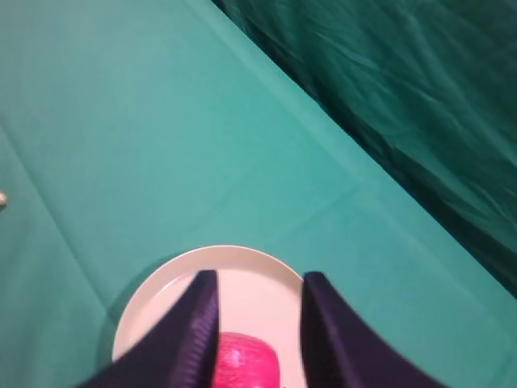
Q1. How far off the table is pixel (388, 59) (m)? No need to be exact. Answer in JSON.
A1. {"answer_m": 0.09}

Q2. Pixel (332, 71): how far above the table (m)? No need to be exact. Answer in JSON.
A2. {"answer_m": 0.03}

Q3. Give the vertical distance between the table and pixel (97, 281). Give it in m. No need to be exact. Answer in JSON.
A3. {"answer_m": 0.00}

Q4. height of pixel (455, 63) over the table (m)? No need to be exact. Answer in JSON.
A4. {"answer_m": 0.14}

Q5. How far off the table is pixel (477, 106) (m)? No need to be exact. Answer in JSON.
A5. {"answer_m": 0.12}

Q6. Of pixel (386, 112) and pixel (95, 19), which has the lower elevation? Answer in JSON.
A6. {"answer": "pixel (95, 19)"}

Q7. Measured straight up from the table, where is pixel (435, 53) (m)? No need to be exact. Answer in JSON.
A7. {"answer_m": 0.13}

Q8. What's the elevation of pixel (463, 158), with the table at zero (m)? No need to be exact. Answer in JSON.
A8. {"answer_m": 0.06}

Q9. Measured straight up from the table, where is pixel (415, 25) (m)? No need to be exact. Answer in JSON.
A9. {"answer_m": 0.14}

